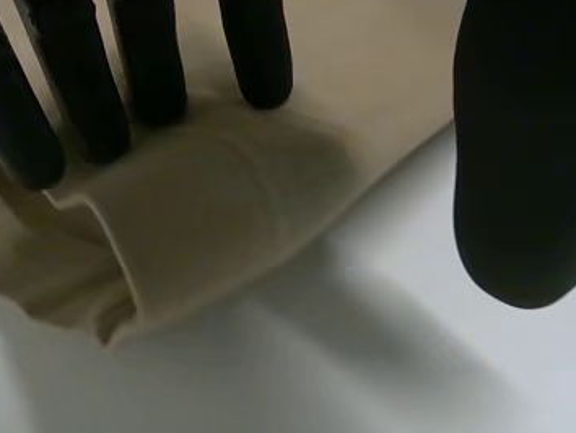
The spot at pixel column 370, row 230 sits 189 mm from the camera.
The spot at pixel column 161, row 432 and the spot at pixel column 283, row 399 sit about 31 mm from each other.
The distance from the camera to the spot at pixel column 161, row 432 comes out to 153 mm.
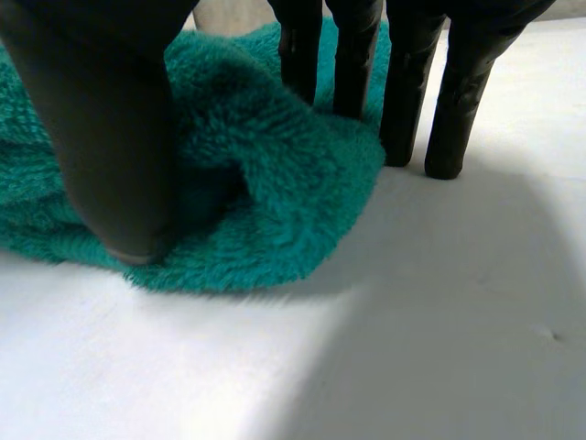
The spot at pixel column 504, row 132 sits 169 mm from the camera.
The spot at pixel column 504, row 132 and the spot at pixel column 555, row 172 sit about 45 mm from each other.
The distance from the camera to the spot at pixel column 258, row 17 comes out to 763 mm.
